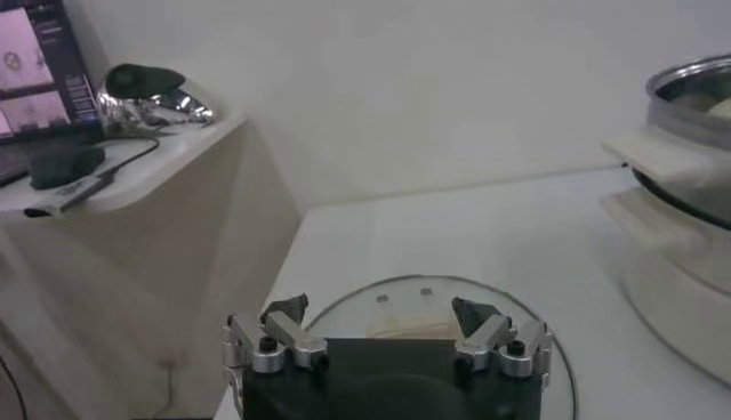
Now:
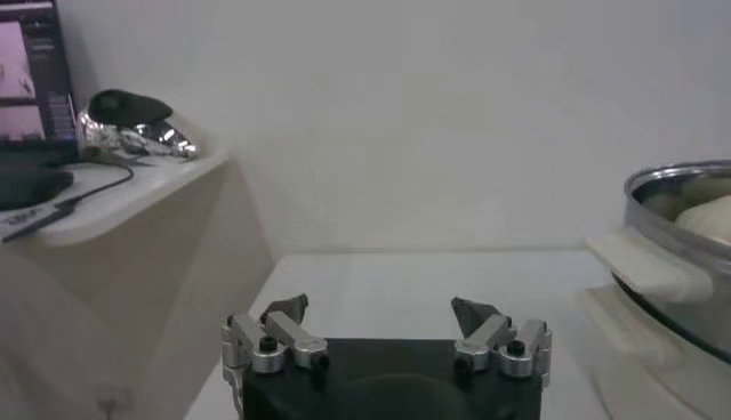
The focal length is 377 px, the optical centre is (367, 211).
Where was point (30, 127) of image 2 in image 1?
[54, 112]
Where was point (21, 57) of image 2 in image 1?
[33, 44]
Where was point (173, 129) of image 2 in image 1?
[188, 96]
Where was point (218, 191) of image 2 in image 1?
[239, 153]
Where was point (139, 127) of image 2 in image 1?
[156, 97]
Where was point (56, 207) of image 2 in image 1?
[98, 177]
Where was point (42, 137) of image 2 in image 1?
[67, 121]
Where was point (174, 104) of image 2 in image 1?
[184, 72]
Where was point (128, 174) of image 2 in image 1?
[154, 143]
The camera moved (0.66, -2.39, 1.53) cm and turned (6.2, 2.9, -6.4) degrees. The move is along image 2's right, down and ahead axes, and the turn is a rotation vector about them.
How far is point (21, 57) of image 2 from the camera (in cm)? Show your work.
Same point in image 1: (33, 44)
Lens distortion: small
Corrected for the turn = (33, 44) rotated by (-6.2, -2.9, 6.4) degrees = (33, 48)
Shift in x = 33 - 21 = 12 px
Pixels from centre = 33 - 367 = -334 px
Depth = (focal length * move right - pixels from centre * move ahead) / shift = (377 * 0.66 - (-334) * 1.53) / 12 = (248.82 - (-511.02)) / 12 = 759.84 / 12 = 63.3 cm
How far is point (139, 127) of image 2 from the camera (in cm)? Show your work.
Same point in image 1: (156, 97)
Lens distortion: small
Corrected for the turn = (156, 97) rotated by (-6.2, -2.9, 6.4) degrees = (149, 114)
Shift in y = 114 - 127 = -13 px
Pixels from centre = 114 - 211 = -97 px
Depth = (focal length * move down - pixels from centre * move ahead) / shift = (377 * (-2.39) - (-97) * 1.53) / (-13) = (-901.03 - (-148.41)) / (-13) = -752.62 / (-13) = 57.9 cm
